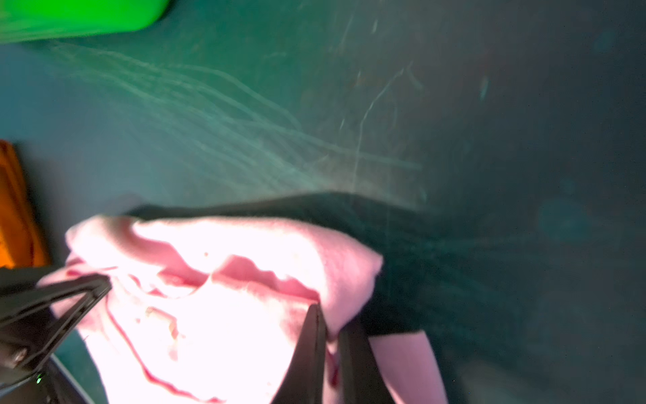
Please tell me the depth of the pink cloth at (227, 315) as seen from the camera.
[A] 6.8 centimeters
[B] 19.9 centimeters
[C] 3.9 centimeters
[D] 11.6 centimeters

[D] 11.6 centimeters

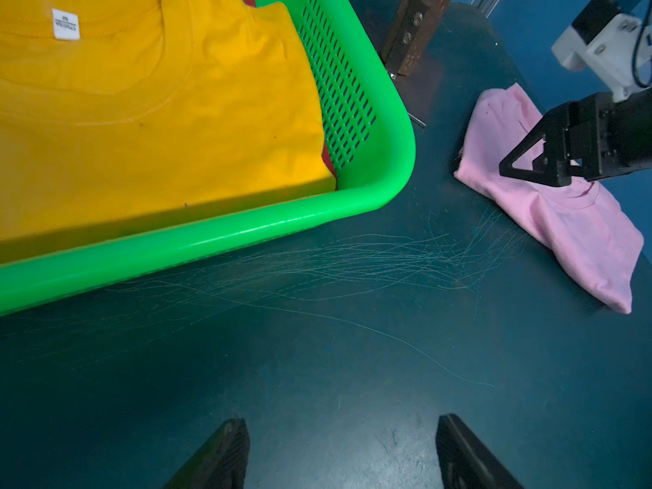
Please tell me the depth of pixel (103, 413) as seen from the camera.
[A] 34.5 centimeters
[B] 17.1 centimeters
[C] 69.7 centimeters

[B] 17.1 centimeters

